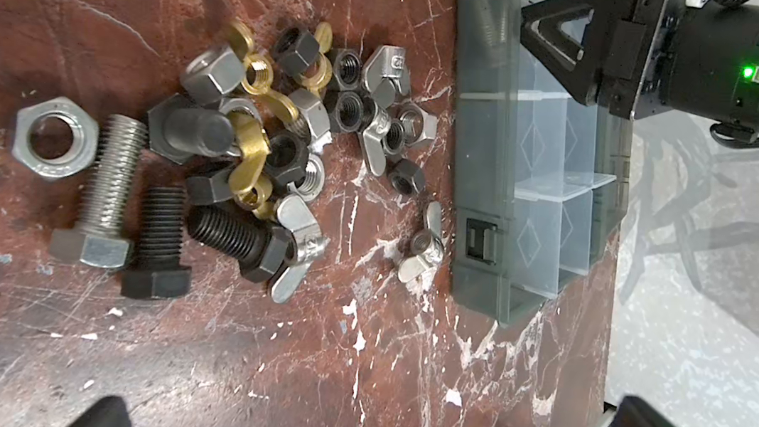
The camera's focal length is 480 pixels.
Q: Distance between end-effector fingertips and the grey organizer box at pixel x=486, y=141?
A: The fingertips are 251 millimeters from the grey organizer box at pixel x=486, y=141.
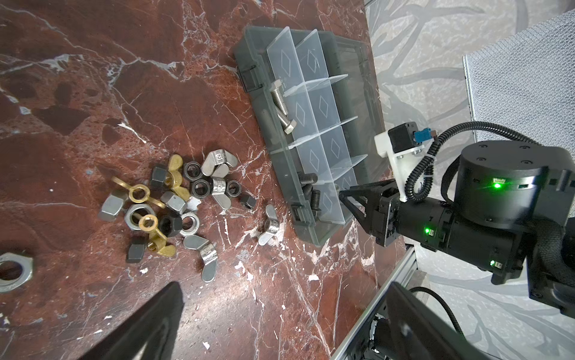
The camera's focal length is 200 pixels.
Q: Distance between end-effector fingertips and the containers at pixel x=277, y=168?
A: The fingertips are 223 millimeters from the containers at pixel x=277, y=168.
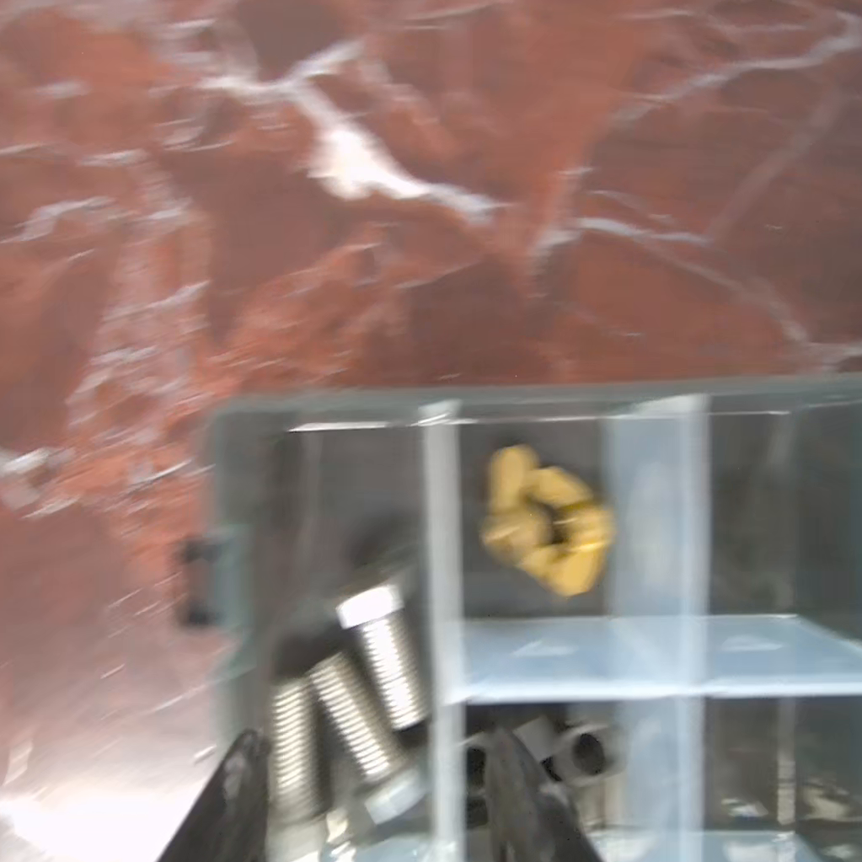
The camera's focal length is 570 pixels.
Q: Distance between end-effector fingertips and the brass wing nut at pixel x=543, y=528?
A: The fingertips are 118 millimeters from the brass wing nut at pixel x=543, y=528.
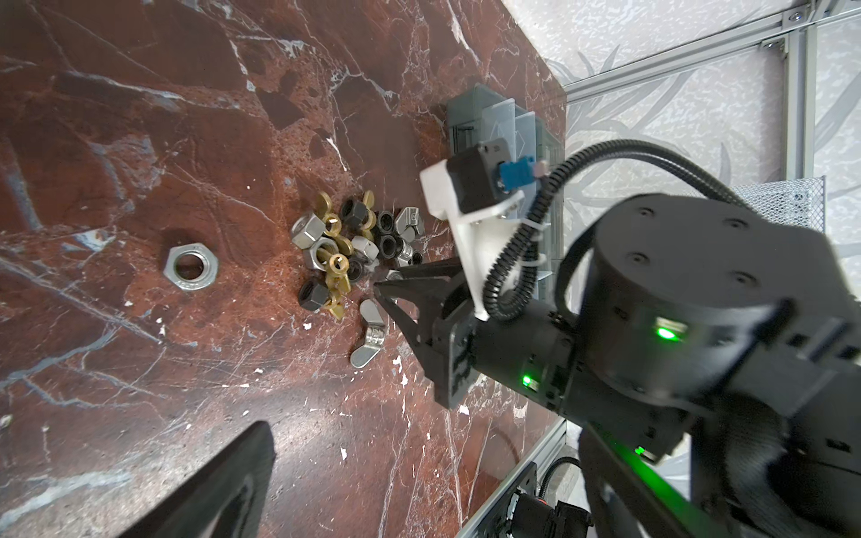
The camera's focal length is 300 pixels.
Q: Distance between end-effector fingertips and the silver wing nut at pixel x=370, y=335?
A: The fingertips are 176 millimeters from the silver wing nut at pixel x=370, y=335.
